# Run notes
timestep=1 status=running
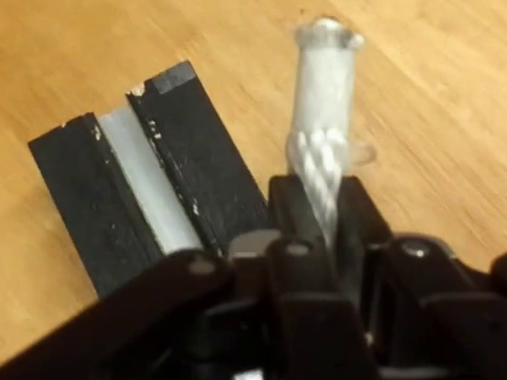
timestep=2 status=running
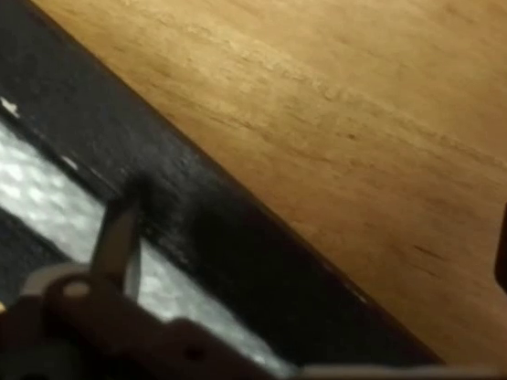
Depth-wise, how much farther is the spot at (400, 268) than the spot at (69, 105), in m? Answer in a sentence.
Measured from the camera, the spot at (400, 268) sits behind the spot at (69, 105) by 0.067 m.
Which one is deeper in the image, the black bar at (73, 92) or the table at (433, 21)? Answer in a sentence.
In terms of distance to the camera, between the table at (433, 21) and the black bar at (73, 92) the larger belongs to the table.
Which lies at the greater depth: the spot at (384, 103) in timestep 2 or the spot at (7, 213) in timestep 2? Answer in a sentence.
From the camera's viewpoint, the farther of the spot at (384, 103) in timestep 2 and the spot at (7, 213) in timestep 2 is the spot at (384, 103) in timestep 2.
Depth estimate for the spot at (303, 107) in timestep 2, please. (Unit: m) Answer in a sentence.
The estimated depth of the spot at (303, 107) in timestep 2 from the camera is 0.227 m.
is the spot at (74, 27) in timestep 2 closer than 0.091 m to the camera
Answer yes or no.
No.
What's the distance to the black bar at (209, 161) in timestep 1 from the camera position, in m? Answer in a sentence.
The photo places the black bar at (209, 161) in timestep 1 at a depth of 0.239 m.
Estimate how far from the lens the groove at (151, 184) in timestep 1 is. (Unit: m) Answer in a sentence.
The camera sees the groove at (151, 184) in timestep 1 at a depth of 0.239 m.
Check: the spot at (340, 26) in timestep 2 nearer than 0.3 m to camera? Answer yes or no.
Yes.
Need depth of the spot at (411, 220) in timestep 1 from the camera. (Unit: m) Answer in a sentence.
The camera sees the spot at (411, 220) in timestep 1 at a depth of 0.299 m.
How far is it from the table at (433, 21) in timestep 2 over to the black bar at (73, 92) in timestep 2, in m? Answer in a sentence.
The distance from the table at (433, 21) in timestep 2 to the black bar at (73, 92) in timestep 2 is 0.122 m.
